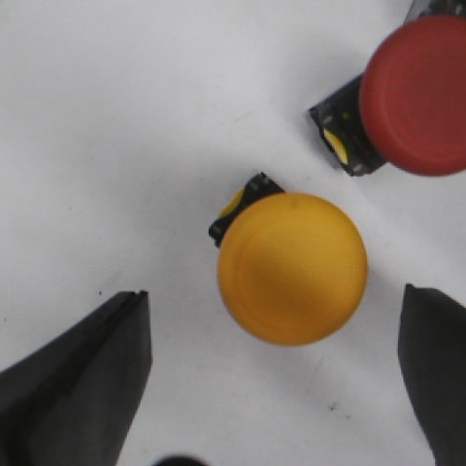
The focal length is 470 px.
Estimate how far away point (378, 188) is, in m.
0.20
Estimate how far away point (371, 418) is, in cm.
20.7
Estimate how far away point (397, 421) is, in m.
0.21
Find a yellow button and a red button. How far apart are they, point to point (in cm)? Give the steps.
Yellow button: at (292, 268), depth ~ 11.8 cm
Red button: at (436, 92), depth ~ 11.8 cm
Difference across the image ~ 5.6 cm
Depth difference = 11.8 - 11.8 = 0.0 cm
Distance = sqrt(difference across the image**2 + depth difference**2) = sqrt(5.6**2 + 0.0**2) = 5.6 cm
